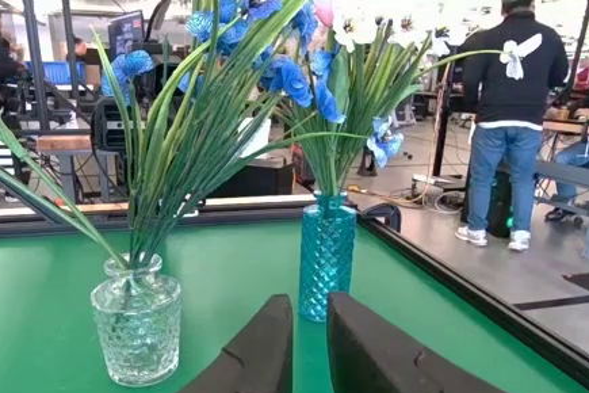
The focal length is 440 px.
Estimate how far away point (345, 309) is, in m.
0.09
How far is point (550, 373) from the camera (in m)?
0.38
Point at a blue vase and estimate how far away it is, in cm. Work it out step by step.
Position in the image: (328, 217)
Edges: (324, 321), (330, 196)
Size in the image = √((330 - 324)² + (321 - 196)²) = 125 px
True size ≈ 12.7 cm
Depth = focal length · true size / size in the image = 440 · 12.7 / 125 = 44.7 cm
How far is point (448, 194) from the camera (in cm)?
384.0
